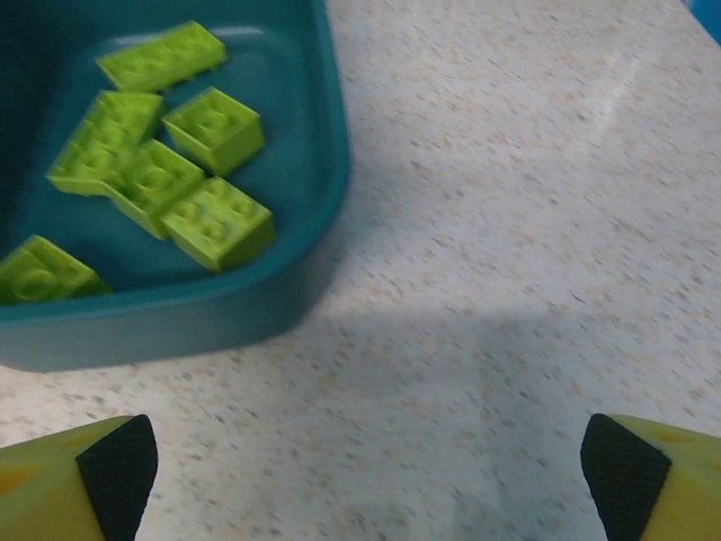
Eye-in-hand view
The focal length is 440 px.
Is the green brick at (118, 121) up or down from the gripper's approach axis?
up
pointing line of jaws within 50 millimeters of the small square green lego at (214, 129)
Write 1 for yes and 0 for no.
0
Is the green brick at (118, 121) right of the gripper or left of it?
left
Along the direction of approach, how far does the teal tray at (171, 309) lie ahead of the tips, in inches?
approx. 1.2 inches
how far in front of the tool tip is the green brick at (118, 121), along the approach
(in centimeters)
approx. 17.2 centimeters
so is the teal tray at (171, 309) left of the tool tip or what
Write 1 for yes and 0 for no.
1
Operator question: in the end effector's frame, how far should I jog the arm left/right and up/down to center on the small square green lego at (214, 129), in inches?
left 2.9 inches, up 1.6 inches
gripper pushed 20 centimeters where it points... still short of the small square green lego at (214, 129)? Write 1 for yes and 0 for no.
0
